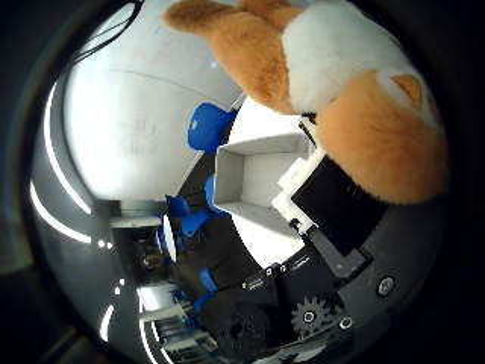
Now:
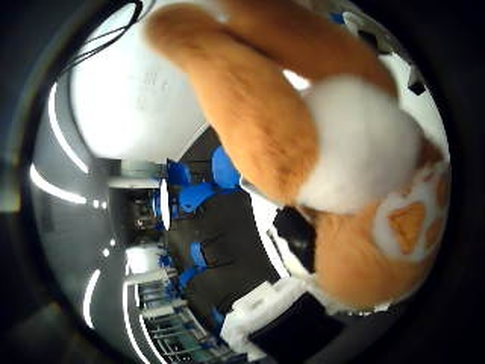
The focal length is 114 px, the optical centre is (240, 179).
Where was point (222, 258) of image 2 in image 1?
[231, 280]
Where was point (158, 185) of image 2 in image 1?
[160, 222]
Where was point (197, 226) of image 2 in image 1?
[202, 255]
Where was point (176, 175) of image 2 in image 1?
[176, 207]
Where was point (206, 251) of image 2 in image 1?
[215, 274]
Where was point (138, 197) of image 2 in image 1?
[142, 237]
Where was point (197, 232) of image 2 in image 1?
[204, 262]
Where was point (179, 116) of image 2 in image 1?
[171, 154]
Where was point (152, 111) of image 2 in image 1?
[145, 153]
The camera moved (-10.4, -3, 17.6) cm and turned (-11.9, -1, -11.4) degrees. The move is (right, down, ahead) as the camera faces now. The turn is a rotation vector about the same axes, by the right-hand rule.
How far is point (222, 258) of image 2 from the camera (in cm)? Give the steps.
In image 1: (231, 280)
Lens distortion: too large to triangulate
Depth by eye ≈ 190.5 cm
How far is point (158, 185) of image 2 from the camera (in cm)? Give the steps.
In image 1: (160, 222)
Lens distortion: too large to triangulate
Depth by eye ≈ 467.9 cm
